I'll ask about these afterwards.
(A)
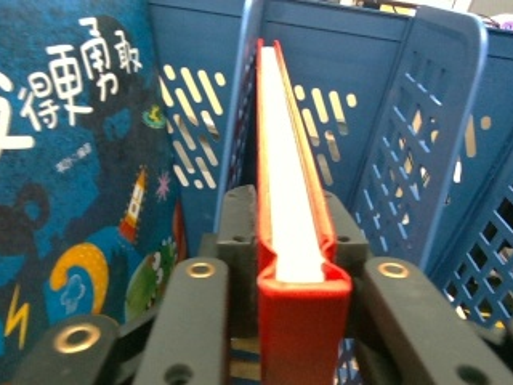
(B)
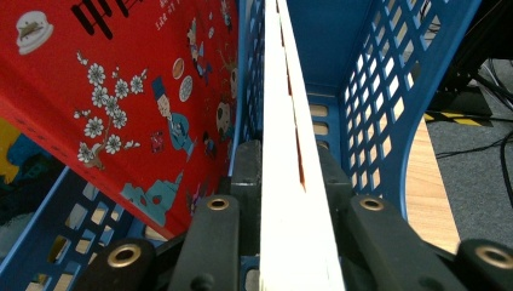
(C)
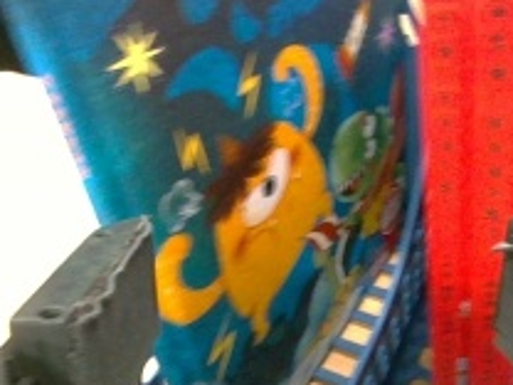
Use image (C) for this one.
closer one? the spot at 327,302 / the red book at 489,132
the red book at 489,132
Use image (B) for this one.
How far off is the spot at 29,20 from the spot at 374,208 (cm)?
10.1 cm
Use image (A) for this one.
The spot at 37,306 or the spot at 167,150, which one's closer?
the spot at 37,306
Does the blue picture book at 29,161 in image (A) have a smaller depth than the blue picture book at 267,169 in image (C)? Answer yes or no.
yes
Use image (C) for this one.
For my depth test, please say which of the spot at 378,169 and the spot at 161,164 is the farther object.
the spot at 378,169
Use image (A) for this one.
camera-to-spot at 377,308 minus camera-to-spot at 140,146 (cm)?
-12.9 cm
